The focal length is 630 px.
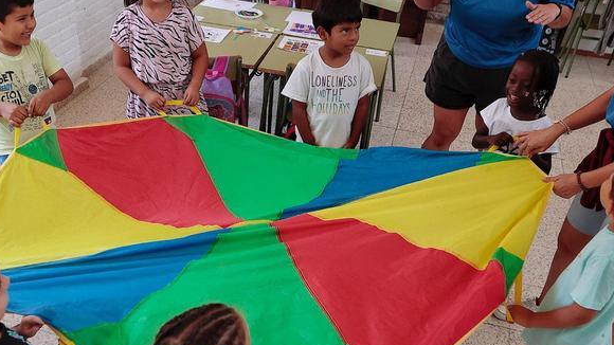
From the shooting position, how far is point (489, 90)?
10.1 feet

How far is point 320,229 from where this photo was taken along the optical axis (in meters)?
2.20

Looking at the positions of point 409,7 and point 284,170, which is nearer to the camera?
point 284,170

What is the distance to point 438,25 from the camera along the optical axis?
6.66m

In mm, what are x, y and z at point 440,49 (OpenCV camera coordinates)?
(606, -569, 3198)

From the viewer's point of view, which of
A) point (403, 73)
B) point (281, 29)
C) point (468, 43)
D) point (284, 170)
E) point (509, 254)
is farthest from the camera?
point (403, 73)

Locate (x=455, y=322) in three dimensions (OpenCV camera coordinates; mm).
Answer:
(425, 443, 1906)

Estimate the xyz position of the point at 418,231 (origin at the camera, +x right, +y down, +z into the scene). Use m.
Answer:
(0.37, 0.21, 2.22)

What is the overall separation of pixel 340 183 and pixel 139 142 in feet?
2.67

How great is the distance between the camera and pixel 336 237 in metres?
2.18

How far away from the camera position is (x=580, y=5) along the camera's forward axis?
19.1 feet

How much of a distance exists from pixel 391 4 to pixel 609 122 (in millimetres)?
2711

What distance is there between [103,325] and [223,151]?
3.28 feet

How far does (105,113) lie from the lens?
4.38 m

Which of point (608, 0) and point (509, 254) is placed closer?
point (509, 254)

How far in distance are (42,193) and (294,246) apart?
3.07ft

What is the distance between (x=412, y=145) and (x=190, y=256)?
8.38ft

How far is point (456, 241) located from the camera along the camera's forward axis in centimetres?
217

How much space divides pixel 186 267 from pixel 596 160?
154 centimetres

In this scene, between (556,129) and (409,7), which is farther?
(409,7)

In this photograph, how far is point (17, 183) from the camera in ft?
7.07

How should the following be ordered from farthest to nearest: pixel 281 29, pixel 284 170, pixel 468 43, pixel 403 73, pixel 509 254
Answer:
pixel 403 73, pixel 281 29, pixel 468 43, pixel 284 170, pixel 509 254

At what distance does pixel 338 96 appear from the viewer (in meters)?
2.80
